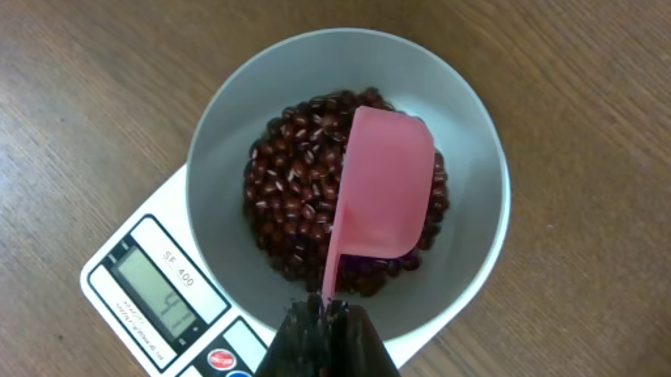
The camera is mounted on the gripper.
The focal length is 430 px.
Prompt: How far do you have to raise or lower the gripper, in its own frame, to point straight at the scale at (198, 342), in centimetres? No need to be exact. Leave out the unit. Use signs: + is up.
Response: -10

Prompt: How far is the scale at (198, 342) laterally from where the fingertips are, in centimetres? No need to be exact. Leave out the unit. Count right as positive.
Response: -7

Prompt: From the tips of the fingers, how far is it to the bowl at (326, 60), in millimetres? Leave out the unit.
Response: 117

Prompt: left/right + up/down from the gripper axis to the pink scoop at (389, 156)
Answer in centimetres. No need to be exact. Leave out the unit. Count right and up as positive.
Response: (1, 3)

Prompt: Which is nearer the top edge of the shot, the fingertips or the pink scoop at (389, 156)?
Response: the pink scoop at (389, 156)

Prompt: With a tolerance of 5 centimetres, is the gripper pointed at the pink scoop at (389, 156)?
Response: yep

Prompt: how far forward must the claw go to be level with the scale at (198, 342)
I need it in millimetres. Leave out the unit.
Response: 92

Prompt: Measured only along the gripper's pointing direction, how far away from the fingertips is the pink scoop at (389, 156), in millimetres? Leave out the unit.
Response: 33

